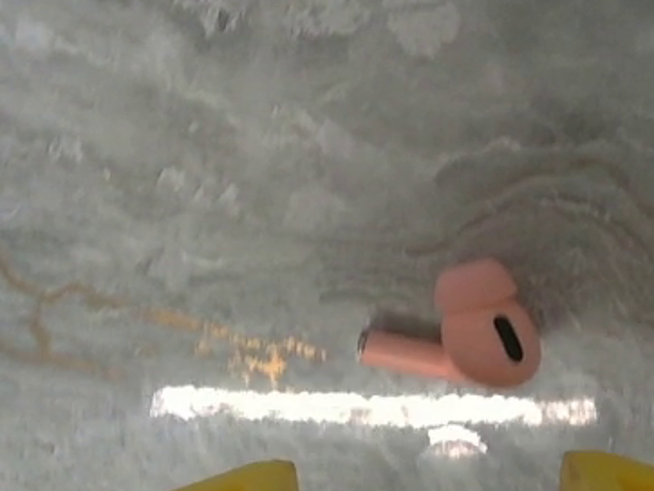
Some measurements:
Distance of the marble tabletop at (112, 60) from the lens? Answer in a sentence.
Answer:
The depth of the marble tabletop at (112, 60) is 13.3 centimeters.
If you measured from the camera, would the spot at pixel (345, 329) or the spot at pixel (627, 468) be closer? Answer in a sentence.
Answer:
Of the spot at pixel (345, 329) and the spot at pixel (627, 468), the lower depth value goes to the spot at pixel (627, 468).
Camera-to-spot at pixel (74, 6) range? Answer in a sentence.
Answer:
The camera's distance to the spot at pixel (74, 6) comes out to 13.2 centimeters.
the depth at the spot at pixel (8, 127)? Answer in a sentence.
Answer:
From the viewpoint of this photo, the spot at pixel (8, 127) is 14.4 centimeters away.
